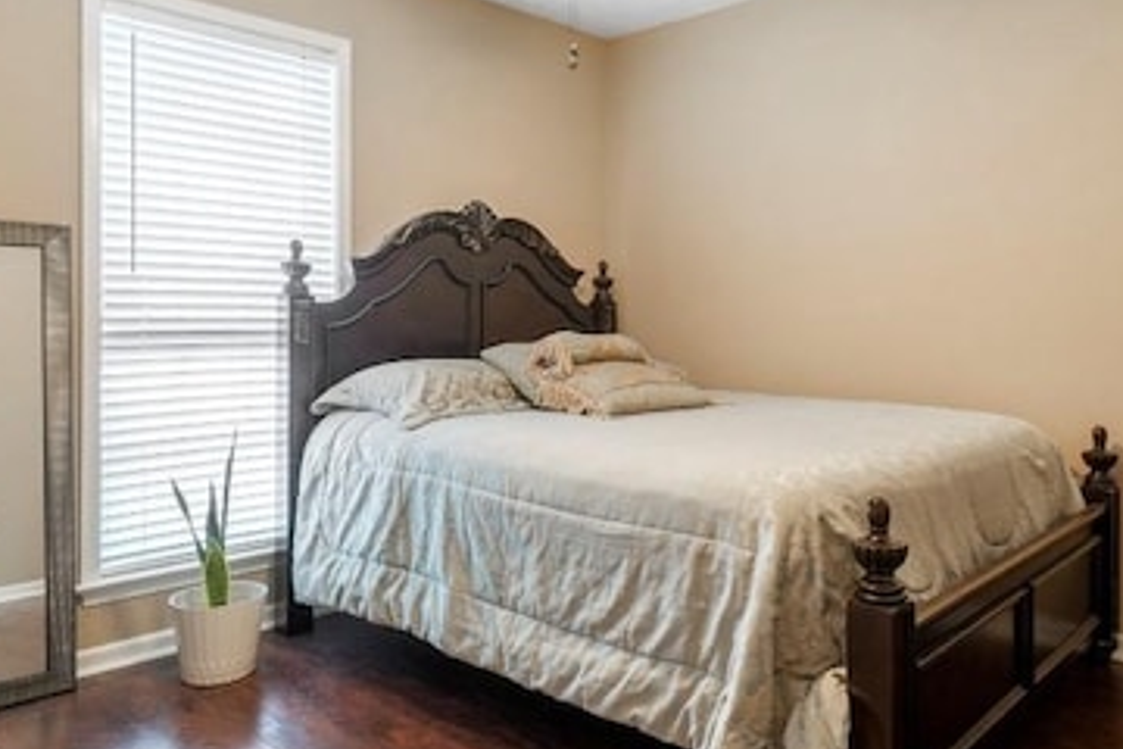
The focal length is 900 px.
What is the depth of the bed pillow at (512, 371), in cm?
359.4
